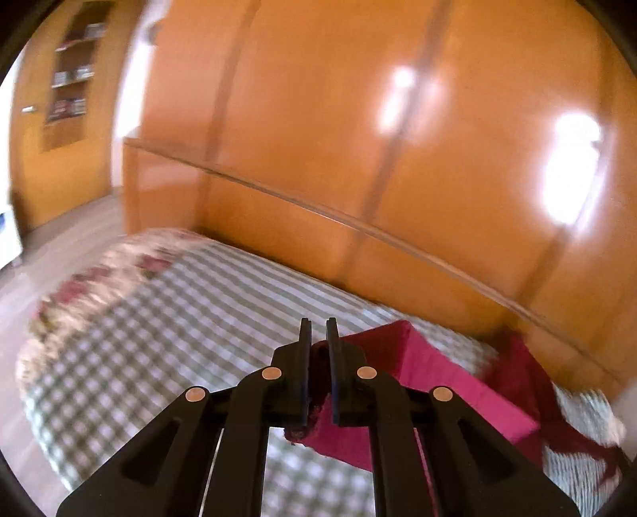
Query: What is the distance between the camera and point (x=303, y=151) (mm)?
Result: 450 millimetres
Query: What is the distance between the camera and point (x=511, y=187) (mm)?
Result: 342 millimetres
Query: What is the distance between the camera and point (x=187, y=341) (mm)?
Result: 304 millimetres
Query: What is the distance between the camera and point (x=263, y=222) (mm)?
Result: 556 millimetres
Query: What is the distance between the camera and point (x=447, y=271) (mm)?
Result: 469 millimetres
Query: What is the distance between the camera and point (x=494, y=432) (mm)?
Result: 44 millimetres
